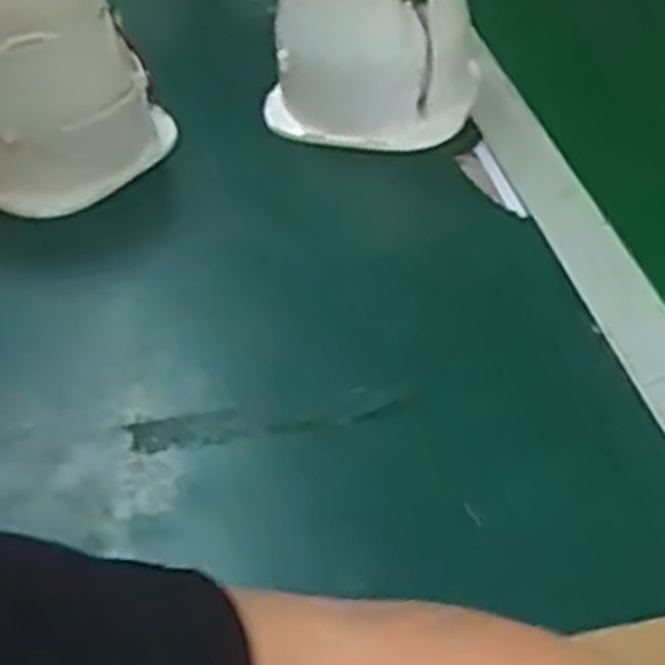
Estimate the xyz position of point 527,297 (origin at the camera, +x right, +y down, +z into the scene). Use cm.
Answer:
(10.2, -1.8, 59.3)

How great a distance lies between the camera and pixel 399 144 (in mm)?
766

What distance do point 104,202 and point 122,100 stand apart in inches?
2.65

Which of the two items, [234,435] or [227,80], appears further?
[227,80]

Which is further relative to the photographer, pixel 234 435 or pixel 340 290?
pixel 340 290

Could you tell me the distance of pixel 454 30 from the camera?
2.407 feet

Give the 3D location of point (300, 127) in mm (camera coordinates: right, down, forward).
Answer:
(-22, -140, 780)

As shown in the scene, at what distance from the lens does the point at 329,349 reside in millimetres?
590

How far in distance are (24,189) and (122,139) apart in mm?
74

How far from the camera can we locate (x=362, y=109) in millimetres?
777

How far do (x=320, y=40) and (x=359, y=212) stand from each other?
133 millimetres

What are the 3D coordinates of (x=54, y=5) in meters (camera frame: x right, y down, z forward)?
(-0.189, -0.221, 0.771)

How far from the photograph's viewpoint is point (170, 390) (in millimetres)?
587

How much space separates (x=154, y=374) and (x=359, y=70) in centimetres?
26.7

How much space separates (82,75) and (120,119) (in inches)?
1.63

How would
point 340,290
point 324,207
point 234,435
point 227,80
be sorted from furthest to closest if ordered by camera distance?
1. point 227,80
2. point 324,207
3. point 340,290
4. point 234,435

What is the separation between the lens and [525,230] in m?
0.670

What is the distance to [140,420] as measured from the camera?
0.567 m

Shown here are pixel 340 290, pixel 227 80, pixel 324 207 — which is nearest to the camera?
pixel 340 290

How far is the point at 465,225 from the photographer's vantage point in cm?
65.9

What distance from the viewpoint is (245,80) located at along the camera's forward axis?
998 millimetres

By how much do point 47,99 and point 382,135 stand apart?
221mm
